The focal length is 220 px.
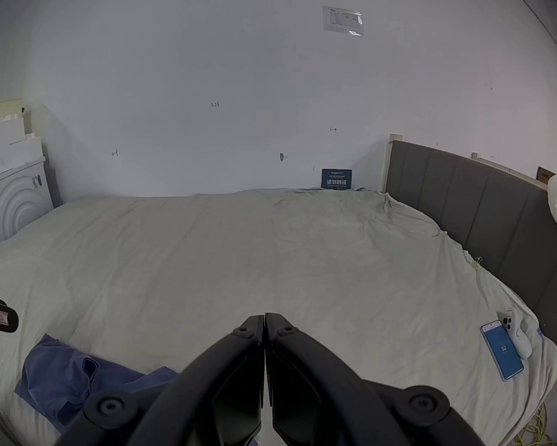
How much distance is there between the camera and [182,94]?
928mm

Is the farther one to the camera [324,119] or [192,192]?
[192,192]

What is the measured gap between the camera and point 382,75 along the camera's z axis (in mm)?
945

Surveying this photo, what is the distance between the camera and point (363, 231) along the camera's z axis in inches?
27.70

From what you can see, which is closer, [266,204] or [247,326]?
[247,326]

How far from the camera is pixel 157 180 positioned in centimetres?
111.0

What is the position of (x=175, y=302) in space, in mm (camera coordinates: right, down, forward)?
(-222, 174, 422)

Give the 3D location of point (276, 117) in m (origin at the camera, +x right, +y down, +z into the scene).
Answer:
(-0.005, -0.537, 1.029)

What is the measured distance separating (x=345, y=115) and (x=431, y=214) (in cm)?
66.8

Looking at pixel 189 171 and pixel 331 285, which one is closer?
pixel 331 285

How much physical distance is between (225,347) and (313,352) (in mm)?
33

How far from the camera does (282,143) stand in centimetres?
109.0

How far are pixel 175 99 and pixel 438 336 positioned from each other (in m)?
1.362

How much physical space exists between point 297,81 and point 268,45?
0.241 m

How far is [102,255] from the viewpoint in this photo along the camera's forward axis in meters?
0.538

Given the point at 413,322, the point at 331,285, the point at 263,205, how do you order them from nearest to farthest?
the point at 413,322
the point at 331,285
the point at 263,205

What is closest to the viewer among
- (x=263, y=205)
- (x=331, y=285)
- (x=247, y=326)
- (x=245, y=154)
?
(x=247, y=326)

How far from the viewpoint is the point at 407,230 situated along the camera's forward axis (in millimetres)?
699

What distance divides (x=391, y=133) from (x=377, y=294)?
1.027 meters

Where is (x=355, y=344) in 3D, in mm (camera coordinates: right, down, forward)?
(142, 221, 345)

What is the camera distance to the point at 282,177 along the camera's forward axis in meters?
1.167

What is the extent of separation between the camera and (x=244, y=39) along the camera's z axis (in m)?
0.834

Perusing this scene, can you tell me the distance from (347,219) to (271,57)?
86.5 centimetres
